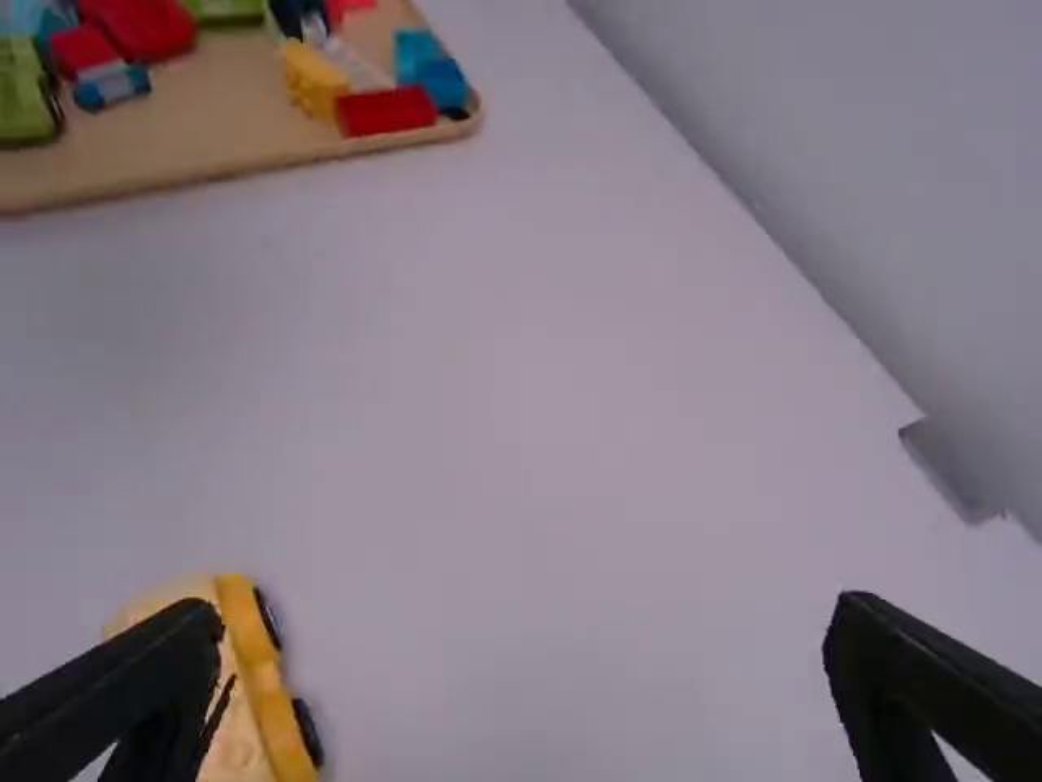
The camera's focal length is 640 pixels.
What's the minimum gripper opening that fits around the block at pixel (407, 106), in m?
0.030 m.

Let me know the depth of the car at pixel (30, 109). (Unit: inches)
15.4 in.

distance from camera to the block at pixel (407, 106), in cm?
45.2 cm.

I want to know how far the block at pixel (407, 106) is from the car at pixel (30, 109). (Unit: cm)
23.3 cm.

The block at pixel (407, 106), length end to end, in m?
0.068 m.

